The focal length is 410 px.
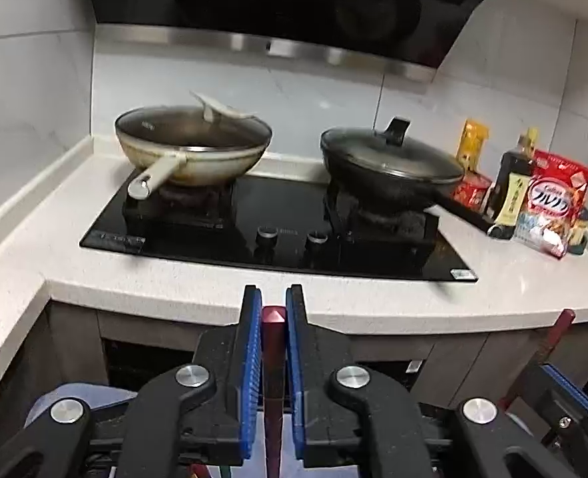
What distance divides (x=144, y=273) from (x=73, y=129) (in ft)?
1.74

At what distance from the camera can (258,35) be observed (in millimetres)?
889

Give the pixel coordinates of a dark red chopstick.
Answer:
[272,451]

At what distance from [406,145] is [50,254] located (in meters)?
0.72

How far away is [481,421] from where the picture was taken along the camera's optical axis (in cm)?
7.0

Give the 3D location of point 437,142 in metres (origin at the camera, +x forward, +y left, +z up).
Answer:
(1.145, -0.430, 0.278)

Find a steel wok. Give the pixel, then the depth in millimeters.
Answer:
(192,151), 677 millimeters

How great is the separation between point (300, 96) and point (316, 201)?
0.29m

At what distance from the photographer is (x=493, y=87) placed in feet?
3.52

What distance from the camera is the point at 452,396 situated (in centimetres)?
81.5

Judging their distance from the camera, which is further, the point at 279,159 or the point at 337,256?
the point at 279,159

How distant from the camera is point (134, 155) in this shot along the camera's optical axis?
70.1cm

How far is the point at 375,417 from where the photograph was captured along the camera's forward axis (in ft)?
0.24

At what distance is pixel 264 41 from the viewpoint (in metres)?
0.90

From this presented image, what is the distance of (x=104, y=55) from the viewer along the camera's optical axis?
92.9 cm

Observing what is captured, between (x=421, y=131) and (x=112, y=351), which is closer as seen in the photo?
(x=112, y=351)

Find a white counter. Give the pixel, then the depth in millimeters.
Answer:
[405,297], 701 millimeters

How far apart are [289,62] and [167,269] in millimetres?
643

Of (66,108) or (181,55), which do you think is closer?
(66,108)

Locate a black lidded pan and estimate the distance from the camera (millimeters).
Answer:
(389, 164), 751 millimeters

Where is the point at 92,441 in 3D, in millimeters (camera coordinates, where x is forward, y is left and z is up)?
(68, 39, -42)
